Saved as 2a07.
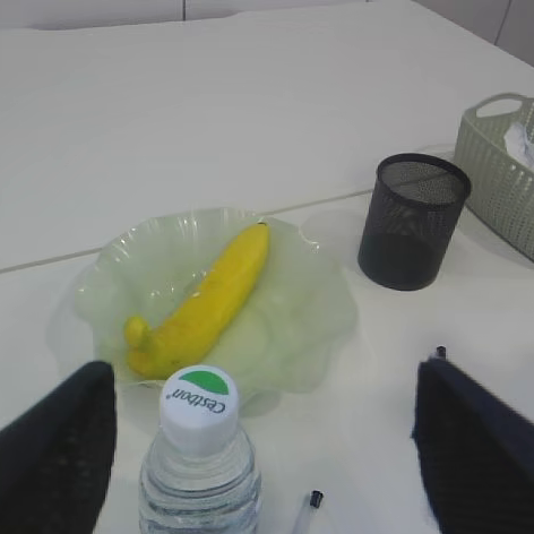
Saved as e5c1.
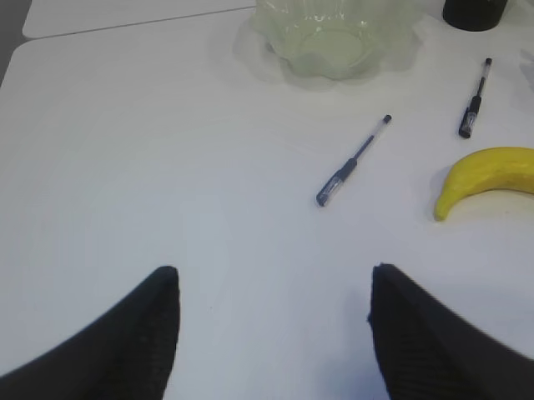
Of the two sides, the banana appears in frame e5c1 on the right.
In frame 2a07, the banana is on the left.
